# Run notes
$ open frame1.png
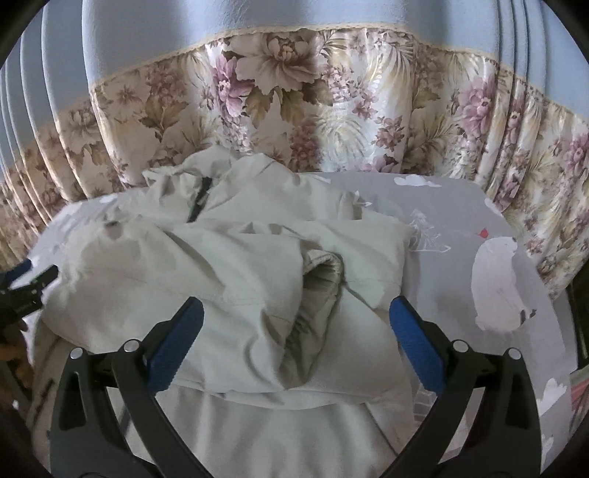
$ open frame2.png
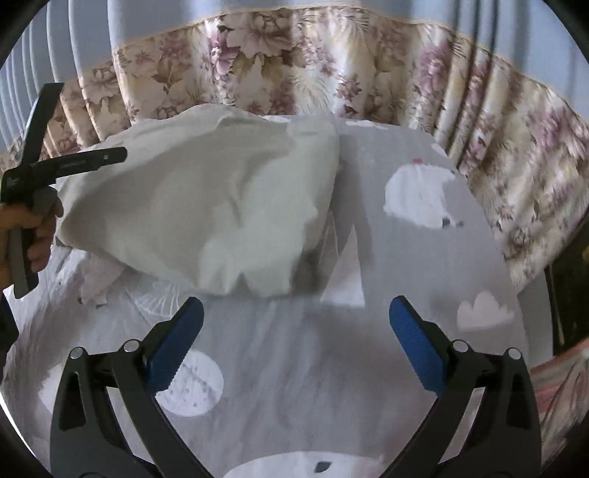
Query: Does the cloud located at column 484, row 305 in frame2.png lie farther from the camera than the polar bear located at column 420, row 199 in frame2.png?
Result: no
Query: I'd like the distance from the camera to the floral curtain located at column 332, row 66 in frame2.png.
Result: The camera is 35.5 cm from the floral curtain located at column 332, row 66 in frame2.png.
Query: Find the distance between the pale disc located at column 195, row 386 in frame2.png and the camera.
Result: 11.8 cm, roughly.
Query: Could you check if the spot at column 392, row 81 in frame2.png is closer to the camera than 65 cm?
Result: yes
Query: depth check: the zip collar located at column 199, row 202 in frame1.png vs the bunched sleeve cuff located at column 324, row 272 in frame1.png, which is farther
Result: The zip collar is deeper.
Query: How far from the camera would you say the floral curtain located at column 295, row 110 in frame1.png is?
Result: About 38.2 cm from the camera.
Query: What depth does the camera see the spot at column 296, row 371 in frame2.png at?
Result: It's about 13.0 cm away.
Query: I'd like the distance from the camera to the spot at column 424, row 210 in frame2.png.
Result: It's roughly 22.2 cm from the lens.
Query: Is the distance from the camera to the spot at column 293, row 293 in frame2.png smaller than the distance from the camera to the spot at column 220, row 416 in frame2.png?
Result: no
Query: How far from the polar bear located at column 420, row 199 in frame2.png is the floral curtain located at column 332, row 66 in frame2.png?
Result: approx 32.5 cm
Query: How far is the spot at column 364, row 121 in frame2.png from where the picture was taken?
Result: Roughly 37.9 cm from the viewpoint.
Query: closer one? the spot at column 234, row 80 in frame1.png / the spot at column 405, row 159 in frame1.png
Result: The spot at column 234, row 80 in frame1.png.
